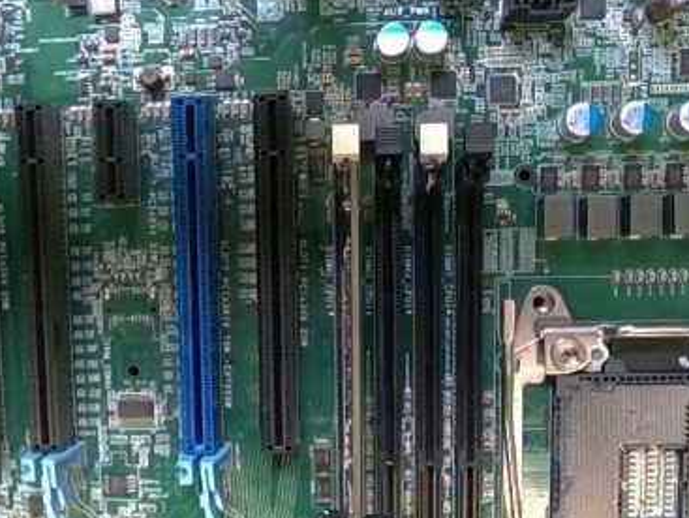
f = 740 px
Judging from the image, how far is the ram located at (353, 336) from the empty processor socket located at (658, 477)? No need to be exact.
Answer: approx. 87 mm
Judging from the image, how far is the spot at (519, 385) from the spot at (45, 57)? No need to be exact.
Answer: approx. 150 mm
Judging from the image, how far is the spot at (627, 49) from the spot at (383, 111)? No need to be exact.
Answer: approx. 62 mm
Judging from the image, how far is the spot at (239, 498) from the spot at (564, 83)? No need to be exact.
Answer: approx. 136 mm
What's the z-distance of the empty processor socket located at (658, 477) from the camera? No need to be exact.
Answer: approx. 192 mm
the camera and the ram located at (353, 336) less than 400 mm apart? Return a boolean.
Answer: true
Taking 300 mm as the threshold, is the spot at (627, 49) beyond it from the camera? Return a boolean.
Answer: false
